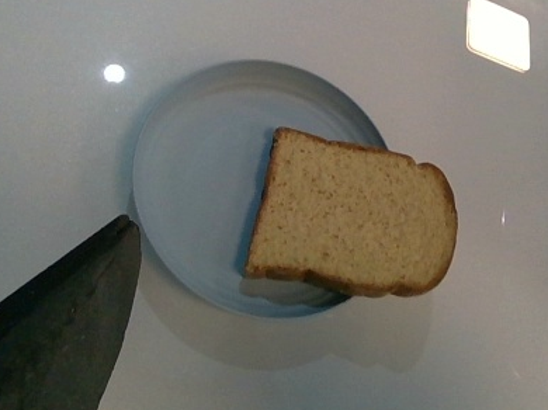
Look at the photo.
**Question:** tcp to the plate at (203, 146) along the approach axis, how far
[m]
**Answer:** Approximately 0.268 m

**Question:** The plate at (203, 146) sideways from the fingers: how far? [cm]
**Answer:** 9.1 cm left

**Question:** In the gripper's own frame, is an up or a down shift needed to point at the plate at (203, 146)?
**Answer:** Down

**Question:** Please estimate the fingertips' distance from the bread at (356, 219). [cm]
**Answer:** Approximately 29.0 cm

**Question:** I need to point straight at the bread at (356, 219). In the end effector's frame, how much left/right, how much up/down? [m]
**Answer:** 0.019 m right, 0.183 m down

